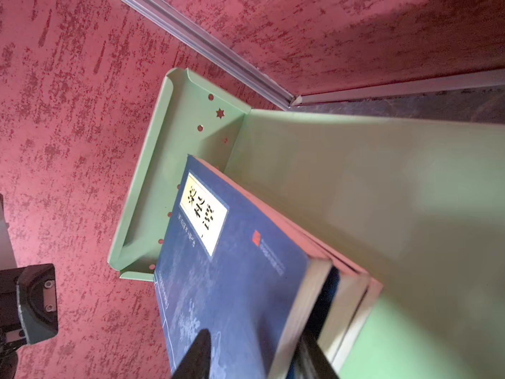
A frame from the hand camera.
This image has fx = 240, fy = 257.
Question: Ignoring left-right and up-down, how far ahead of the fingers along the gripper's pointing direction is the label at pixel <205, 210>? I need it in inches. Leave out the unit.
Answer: 3.8

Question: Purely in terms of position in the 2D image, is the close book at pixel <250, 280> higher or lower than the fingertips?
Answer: higher

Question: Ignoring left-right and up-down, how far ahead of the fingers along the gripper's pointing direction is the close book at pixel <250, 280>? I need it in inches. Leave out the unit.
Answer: 0.8

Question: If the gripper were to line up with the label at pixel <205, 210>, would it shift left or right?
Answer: left

